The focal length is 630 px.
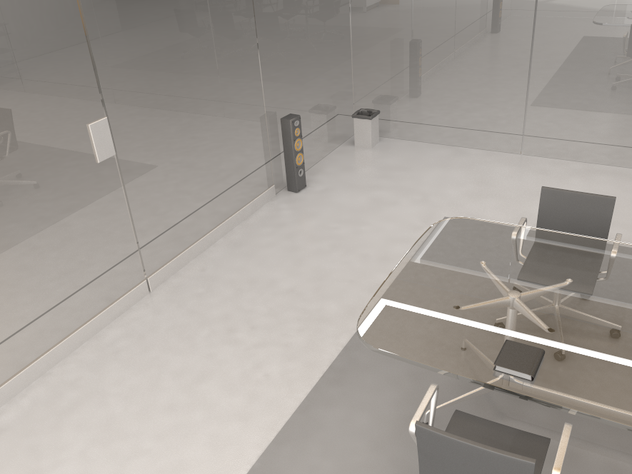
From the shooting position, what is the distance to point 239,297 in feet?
14.6

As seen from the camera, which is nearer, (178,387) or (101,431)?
(101,431)

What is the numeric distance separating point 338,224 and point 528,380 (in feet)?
9.68

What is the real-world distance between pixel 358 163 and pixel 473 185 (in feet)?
4.02

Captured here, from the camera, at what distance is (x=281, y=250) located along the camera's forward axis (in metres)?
4.99

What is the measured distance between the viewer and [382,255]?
4.82 metres

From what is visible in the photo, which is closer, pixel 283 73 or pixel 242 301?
pixel 242 301

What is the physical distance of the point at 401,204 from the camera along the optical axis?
218 inches

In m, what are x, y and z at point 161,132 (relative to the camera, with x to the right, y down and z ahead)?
(-1.07, -0.72, 4.40)

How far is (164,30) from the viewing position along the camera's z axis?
13.9 ft

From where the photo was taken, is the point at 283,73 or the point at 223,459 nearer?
the point at 223,459

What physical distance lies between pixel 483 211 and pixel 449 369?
295 cm

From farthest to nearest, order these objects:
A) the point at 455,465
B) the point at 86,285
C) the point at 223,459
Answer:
the point at 86,285, the point at 223,459, the point at 455,465

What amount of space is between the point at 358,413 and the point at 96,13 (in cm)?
275

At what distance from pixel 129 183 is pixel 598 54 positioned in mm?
4155

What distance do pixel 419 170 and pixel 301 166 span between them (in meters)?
1.19

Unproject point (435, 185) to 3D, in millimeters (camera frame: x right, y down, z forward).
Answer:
(1102, -478, 5843)

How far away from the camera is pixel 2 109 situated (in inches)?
131

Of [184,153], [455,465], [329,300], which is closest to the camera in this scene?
[455,465]

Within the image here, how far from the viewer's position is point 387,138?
274 inches

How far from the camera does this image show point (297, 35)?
5.72 meters

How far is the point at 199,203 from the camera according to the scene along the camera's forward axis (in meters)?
4.92

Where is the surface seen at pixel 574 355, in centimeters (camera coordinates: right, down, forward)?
(108, 49, 263)
